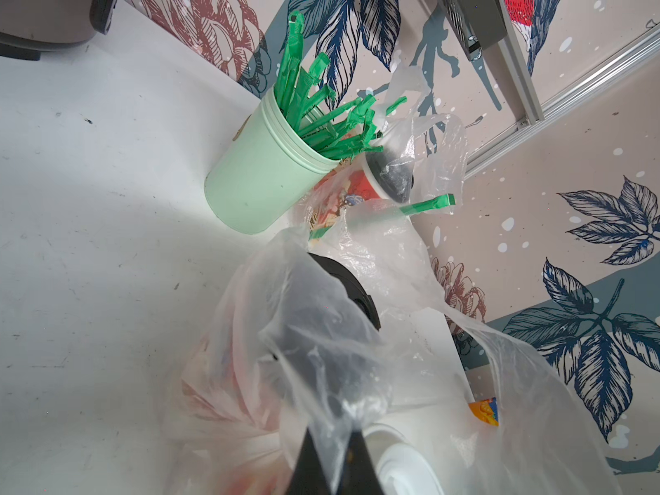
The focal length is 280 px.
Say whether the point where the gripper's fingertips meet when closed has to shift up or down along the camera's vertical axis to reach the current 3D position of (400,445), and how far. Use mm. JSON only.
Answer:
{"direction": "down", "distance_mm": 53}

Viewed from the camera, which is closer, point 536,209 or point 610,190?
point 610,190

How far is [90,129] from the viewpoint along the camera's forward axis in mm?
292

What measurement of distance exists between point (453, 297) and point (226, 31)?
2.645ft

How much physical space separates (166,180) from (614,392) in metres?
0.825

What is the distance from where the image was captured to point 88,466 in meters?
0.191

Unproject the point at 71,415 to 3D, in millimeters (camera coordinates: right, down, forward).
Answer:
(-181, 110, 196)

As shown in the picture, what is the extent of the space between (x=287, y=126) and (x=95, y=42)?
291mm

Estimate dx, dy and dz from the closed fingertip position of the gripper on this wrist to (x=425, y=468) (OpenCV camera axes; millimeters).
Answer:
(54, 67, 61)

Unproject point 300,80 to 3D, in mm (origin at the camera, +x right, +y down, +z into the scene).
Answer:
(-27, -141, 247)

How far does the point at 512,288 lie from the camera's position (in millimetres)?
696

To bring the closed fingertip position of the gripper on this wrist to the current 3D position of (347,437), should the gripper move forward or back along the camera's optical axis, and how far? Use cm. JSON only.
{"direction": "back", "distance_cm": 2.4}

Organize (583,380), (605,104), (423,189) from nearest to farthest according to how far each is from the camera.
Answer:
(423,189), (583,380), (605,104)

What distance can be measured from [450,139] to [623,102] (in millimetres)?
584

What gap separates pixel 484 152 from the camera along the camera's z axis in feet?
2.714

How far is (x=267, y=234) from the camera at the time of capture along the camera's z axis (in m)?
0.411

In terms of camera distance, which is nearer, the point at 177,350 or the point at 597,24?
the point at 177,350

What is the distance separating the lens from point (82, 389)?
205 mm

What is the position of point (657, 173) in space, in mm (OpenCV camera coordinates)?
(656, -138, 553)

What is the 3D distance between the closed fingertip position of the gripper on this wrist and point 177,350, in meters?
0.221

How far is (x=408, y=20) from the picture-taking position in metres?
0.548

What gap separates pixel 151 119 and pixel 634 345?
34.53 inches

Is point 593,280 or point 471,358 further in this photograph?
point 471,358

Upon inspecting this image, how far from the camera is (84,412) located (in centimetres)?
20.1

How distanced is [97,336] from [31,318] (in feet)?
0.136

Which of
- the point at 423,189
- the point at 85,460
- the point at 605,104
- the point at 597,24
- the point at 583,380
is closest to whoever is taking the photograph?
the point at 85,460

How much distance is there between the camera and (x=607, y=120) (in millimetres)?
645
